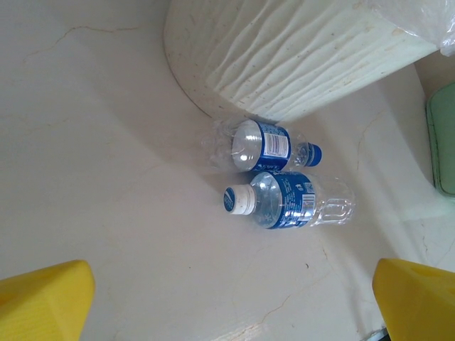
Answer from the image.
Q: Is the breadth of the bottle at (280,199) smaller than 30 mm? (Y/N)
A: N
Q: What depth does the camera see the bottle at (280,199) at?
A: 278 mm
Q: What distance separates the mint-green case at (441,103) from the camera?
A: 574 mm
